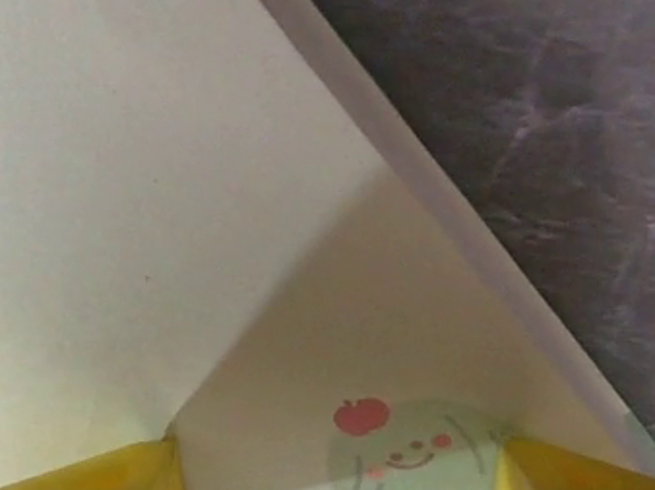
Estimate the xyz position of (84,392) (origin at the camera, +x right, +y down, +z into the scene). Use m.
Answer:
(-0.030, 0.018, 0.094)

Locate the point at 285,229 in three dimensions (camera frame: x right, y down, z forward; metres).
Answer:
(-0.005, -0.002, 0.083)

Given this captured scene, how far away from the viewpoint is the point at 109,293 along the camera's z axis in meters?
0.088

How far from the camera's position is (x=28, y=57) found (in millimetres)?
76

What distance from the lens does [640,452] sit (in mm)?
101

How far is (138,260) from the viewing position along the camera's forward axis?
0.086 m

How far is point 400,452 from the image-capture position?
0.316 ft

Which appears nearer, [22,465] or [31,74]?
[31,74]

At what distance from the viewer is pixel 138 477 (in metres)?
0.081

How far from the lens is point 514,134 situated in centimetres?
8.4

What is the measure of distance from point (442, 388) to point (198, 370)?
1.15 inches

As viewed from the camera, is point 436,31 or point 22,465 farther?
point 22,465

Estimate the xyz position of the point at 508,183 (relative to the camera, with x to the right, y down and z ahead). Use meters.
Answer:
(0.021, -0.007, 0.087)

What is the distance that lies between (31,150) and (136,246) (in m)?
0.015

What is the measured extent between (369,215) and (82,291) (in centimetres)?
3.4

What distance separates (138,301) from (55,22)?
0.032 meters

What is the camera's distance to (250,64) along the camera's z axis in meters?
0.075

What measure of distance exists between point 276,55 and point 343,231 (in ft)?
0.068

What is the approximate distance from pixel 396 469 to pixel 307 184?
40mm

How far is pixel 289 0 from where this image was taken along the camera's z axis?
0.247 feet
